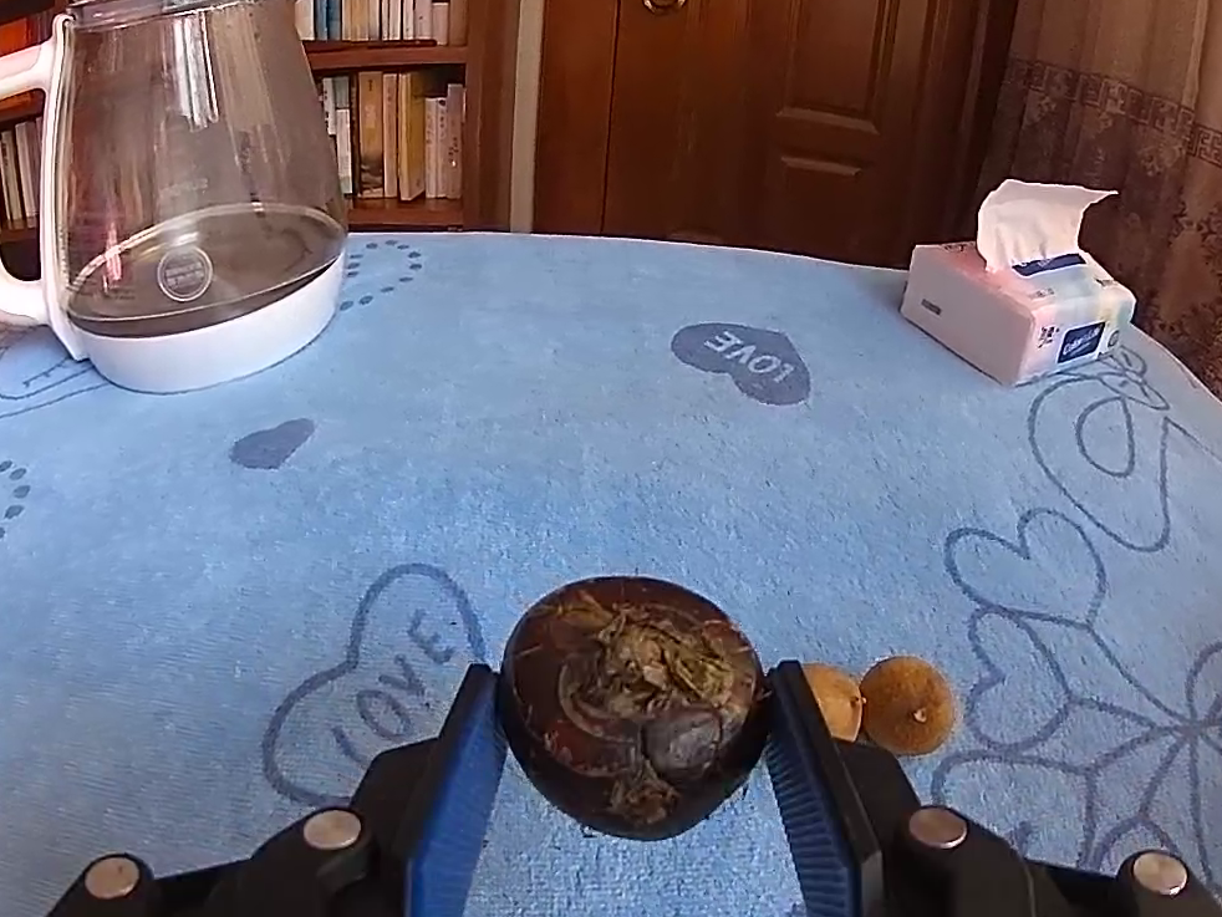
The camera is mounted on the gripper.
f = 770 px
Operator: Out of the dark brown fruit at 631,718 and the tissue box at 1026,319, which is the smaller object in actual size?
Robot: The dark brown fruit.
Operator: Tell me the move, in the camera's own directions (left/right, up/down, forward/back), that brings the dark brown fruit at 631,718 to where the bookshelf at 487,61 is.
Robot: Left by 22.5 cm, up by 68.6 cm, forward by 92.7 cm.
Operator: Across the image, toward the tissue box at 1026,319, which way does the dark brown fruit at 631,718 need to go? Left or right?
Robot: Right.
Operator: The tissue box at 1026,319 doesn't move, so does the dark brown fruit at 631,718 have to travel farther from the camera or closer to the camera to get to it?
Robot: Farther.
